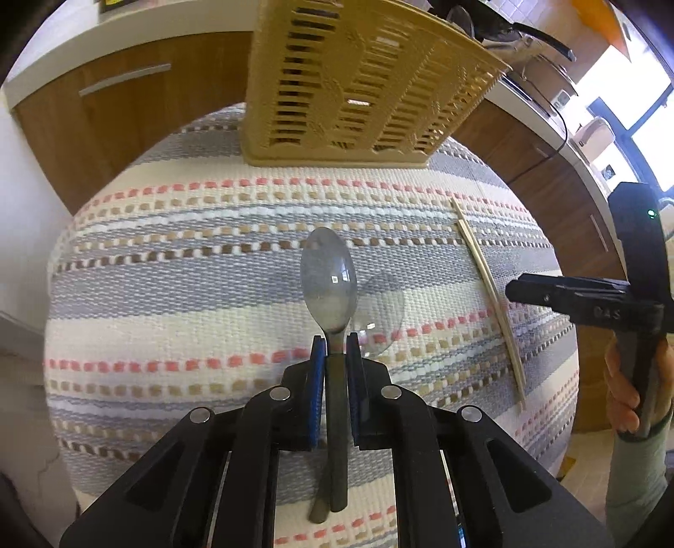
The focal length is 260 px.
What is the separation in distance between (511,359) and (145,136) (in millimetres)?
548

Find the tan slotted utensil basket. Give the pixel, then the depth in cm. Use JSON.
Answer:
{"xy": [358, 80], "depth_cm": 12.7}

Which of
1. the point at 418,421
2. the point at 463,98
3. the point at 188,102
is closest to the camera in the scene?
the point at 418,421

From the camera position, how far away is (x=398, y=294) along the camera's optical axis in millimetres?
181

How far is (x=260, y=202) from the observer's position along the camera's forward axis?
174 mm

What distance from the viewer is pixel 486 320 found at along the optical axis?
20.0 centimetres

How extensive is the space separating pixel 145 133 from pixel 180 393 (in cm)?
37.8

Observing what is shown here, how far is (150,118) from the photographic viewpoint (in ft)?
0.806

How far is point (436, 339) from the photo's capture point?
0.178 meters

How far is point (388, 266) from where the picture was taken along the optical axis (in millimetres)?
187

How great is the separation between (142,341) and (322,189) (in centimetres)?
16.7

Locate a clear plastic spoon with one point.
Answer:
(330, 276)

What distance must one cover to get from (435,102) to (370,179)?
0.292 feet

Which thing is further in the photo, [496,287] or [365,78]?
[496,287]

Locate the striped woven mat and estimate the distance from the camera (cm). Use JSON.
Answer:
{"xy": [189, 295], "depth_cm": 13.8}

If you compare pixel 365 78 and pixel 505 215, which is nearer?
pixel 365 78

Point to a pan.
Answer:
(505, 25)

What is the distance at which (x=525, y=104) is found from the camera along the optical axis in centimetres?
34.2

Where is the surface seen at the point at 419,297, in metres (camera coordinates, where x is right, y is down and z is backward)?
(0.062, 0.013, -0.185)

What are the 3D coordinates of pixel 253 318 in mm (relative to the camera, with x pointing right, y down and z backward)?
(-49, 23, -146)

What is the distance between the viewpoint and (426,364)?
16.9 cm
